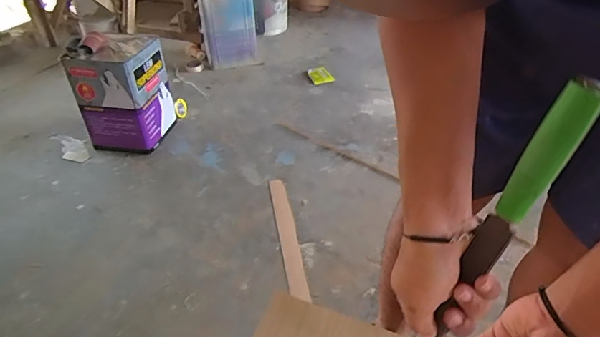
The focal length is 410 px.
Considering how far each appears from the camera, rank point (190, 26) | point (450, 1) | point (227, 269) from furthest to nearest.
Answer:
point (190, 26)
point (227, 269)
point (450, 1)

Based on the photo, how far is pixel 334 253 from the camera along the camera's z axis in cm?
105.9

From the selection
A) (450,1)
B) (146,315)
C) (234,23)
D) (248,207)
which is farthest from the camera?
(234,23)

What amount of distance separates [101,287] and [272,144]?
0.691 metres

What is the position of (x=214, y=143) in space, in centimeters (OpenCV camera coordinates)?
(-30.7, -9.2, 147.7)

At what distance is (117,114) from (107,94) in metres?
0.071

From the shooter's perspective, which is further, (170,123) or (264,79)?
(264,79)

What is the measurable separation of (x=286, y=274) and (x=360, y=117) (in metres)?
0.766

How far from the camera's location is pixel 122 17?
5.893ft

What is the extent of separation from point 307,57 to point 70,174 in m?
1.127

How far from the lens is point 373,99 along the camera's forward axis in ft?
5.328

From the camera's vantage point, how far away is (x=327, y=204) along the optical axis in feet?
3.942

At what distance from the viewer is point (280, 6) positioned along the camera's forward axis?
2.158 m

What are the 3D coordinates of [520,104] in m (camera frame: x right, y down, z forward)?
(0.248, -0.072, 0.459)

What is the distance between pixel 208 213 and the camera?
1.187m

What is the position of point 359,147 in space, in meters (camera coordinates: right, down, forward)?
(0.205, -0.076, 1.422)

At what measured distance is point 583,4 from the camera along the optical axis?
0.368 m

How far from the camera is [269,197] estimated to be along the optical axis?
1218 millimetres

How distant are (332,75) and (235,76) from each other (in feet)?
1.449

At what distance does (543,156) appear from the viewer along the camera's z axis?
287mm

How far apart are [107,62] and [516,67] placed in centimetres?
117.4

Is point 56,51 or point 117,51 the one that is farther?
point 56,51

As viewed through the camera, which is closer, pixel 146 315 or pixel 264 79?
pixel 146 315
